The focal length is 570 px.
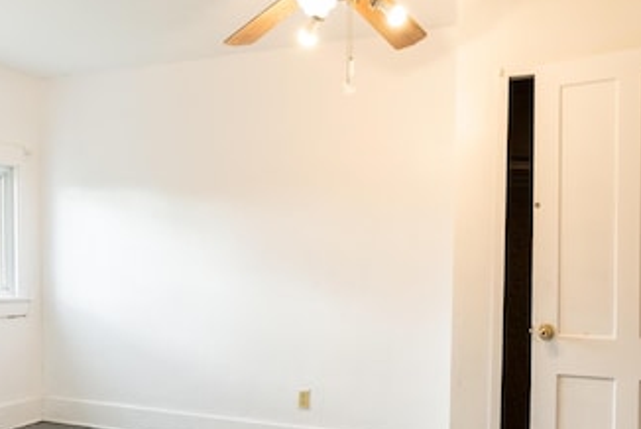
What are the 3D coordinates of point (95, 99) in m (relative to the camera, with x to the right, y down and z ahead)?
(-1.56, -0.77, 4.16)

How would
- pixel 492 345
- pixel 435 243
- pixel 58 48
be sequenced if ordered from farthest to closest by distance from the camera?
pixel 58 48 → pixel 435 243 → pixel 492 345

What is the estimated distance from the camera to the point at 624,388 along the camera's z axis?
227 centimetres

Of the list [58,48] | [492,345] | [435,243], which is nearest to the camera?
[492,345]

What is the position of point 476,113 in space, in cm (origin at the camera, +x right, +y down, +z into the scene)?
(74, -46, 275)

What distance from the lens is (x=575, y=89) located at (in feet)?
8.25

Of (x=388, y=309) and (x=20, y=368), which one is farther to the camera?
(x=20, y=368)

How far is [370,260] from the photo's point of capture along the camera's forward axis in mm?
3271

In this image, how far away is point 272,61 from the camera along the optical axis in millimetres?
3645

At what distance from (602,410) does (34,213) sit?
3.88 metres

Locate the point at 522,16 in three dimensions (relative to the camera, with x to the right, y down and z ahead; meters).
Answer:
(0.93, -0.88, 2.72)

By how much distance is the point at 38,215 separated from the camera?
4242 millimetres

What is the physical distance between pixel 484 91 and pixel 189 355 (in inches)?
95.0

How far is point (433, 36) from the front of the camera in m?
3.24

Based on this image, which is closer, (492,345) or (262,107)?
(492,345)

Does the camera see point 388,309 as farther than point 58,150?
No

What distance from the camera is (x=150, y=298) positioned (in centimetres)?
385

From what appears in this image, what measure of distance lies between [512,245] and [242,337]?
5.76 ft

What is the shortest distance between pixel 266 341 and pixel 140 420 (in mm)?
1118

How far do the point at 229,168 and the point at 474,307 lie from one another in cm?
185

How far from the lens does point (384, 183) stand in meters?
3.28

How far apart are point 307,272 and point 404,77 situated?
4.07 feet

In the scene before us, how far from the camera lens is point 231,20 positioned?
127 inches
